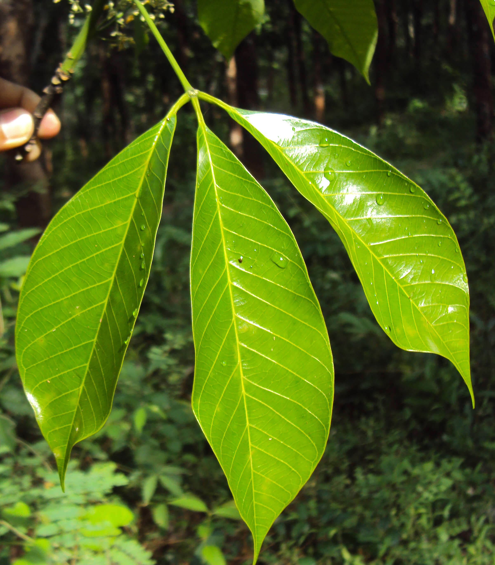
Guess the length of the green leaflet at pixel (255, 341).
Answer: 16.0 centimetres
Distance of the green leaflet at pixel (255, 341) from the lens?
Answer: 23.5 centimetres
